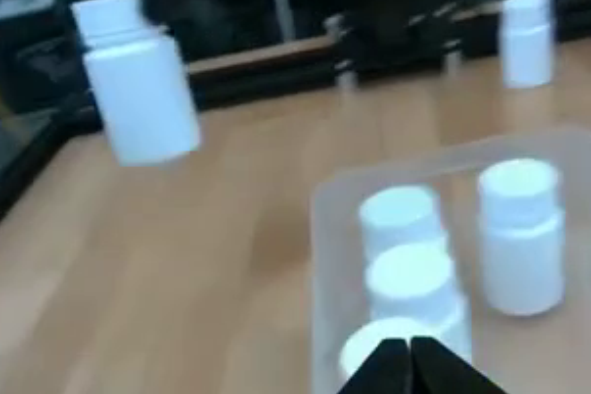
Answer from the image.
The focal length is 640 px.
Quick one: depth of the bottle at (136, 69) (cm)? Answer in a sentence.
The camera is 26.3 centimeters from the bottle at (136, 69).
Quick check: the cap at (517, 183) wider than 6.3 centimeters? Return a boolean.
false
